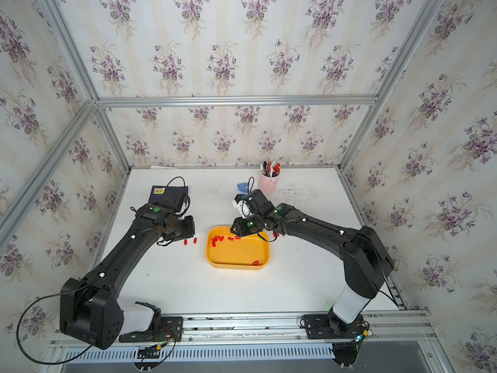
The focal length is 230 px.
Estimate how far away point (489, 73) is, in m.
0.609
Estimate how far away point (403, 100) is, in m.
0.879
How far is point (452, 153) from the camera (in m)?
0.705
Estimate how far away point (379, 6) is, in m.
0.750
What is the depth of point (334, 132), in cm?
111.4
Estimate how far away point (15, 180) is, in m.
0.626
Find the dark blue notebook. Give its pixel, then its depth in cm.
(157, 191), 109.6 cm
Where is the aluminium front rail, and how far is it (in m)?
(411, 338), 0.733 m
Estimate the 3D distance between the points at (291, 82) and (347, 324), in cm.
87.3
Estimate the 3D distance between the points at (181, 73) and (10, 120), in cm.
56.8
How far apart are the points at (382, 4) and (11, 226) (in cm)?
126.7
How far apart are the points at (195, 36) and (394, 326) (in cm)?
121.4
